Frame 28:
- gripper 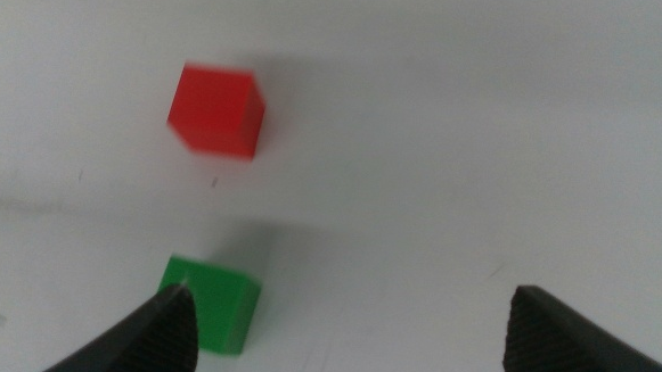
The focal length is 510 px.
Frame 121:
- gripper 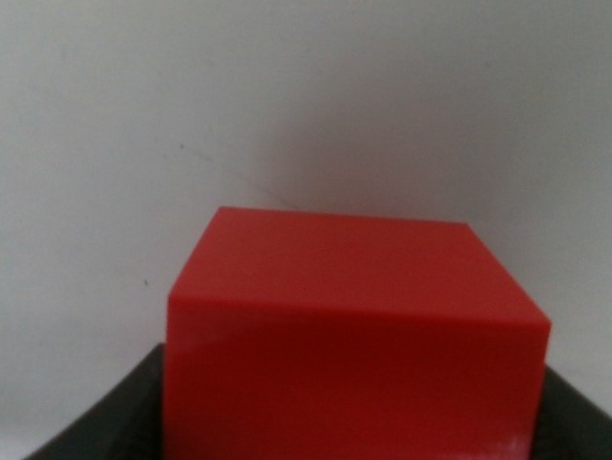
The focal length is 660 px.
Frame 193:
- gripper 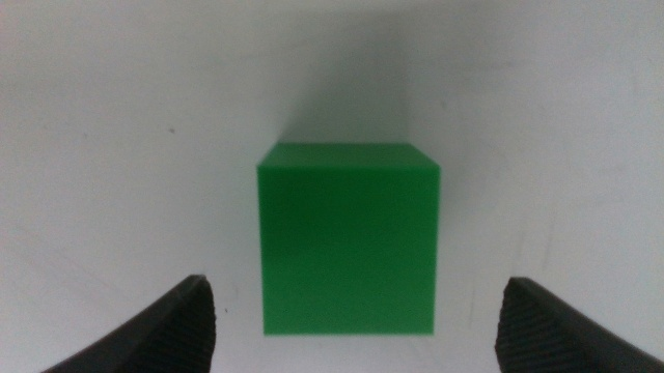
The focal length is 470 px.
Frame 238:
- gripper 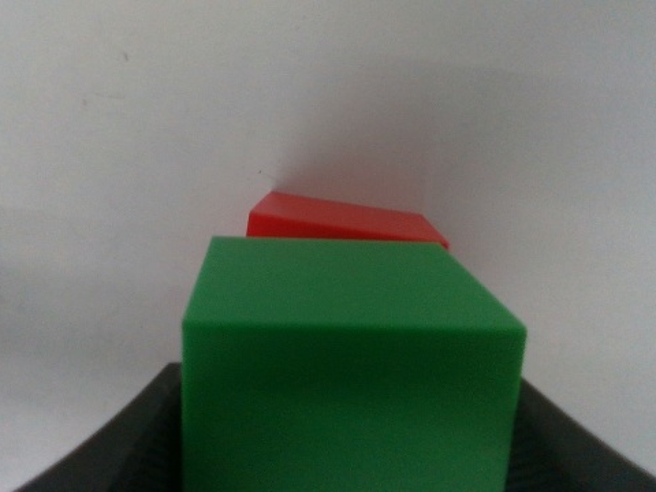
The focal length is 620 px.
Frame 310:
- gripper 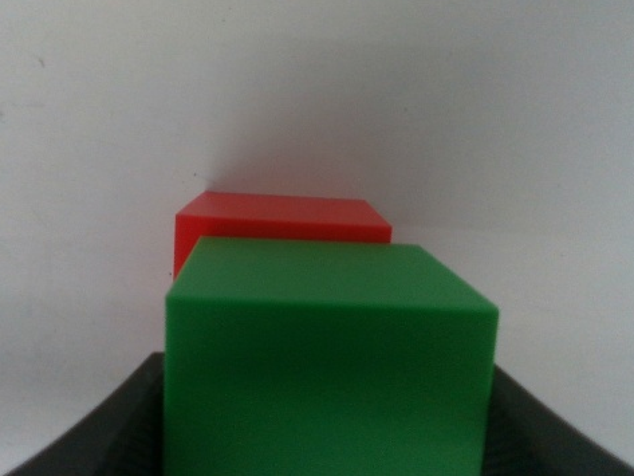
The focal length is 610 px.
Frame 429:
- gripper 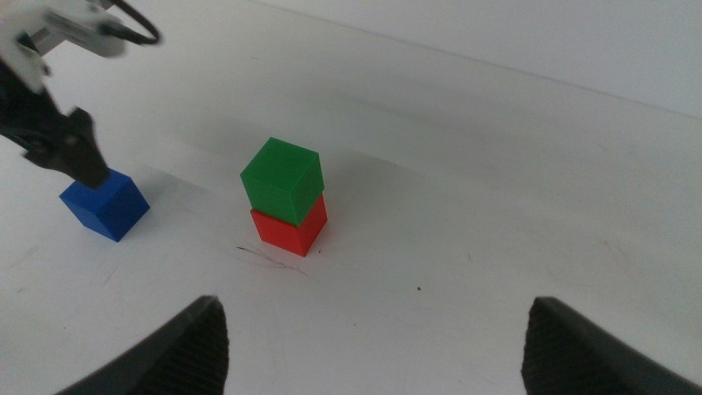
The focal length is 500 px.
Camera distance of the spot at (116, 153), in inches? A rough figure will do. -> 23 inches
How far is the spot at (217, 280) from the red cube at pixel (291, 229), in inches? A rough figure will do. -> 4 inches
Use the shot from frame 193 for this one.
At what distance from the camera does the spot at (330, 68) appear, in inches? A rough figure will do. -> 6 inches
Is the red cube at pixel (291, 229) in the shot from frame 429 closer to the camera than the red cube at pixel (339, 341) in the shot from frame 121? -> No
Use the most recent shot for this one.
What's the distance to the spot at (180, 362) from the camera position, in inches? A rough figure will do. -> 3 inches
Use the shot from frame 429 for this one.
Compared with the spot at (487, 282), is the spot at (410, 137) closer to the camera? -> No
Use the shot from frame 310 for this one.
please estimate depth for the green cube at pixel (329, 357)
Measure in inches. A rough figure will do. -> 4 inches
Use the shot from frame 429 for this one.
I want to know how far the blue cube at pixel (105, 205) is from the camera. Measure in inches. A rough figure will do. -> 19 inches
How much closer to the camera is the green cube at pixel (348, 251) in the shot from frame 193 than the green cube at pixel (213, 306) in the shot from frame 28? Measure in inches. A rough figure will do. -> 6 inches
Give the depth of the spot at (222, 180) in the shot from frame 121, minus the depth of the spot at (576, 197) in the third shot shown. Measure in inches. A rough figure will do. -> -1 inch
